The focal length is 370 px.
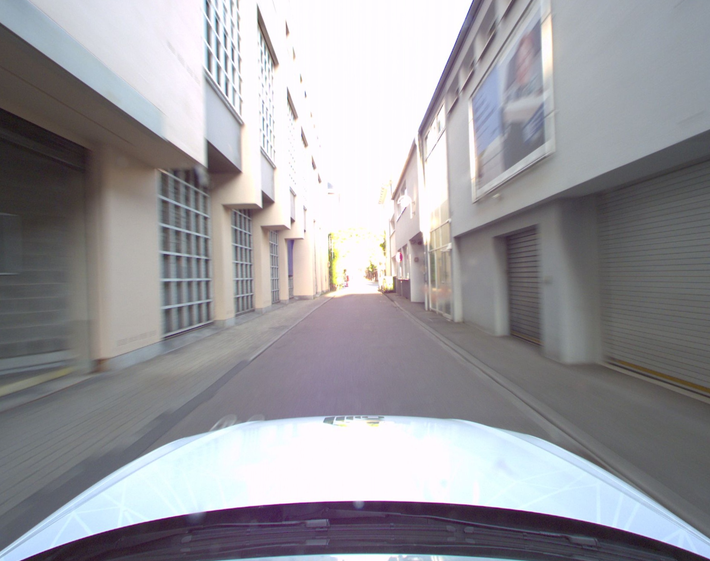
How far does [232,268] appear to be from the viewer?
11.7 meters

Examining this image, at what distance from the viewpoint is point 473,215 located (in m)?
9.45

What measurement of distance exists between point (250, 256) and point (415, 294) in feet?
30.6

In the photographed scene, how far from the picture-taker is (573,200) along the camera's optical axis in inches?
236

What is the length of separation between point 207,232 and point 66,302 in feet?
17.7

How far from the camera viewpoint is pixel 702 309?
422 cm

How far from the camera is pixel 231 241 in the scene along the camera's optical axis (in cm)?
1168

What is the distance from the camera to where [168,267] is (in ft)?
28.0

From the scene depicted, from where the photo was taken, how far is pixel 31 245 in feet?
17.9

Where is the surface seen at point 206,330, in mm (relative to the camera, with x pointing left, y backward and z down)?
(4094, -10186, 1351)

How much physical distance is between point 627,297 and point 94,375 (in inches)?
317

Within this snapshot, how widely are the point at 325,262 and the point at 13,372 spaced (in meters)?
30.7

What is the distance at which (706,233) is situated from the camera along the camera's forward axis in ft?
13.6

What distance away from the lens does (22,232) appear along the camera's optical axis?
5393mm

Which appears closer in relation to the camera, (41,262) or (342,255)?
(41,262)

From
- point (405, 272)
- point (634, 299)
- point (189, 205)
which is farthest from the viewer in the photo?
point (405, 272)

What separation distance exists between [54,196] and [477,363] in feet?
24.0

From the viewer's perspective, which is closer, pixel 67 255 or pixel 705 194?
pixel 705 194

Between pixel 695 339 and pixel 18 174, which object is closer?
pixel 695 339

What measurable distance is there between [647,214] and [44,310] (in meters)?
8.69

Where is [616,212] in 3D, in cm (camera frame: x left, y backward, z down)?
(-388, -560, -101)

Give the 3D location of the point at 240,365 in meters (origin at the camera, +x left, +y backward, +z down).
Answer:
(2.01, -6.50, 1.45)

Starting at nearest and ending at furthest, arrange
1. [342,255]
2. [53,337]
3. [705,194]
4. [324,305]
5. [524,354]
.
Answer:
1. [705,194]
2. [53,337]
3. [524,354]
4. [324,305]
5. [342,255]
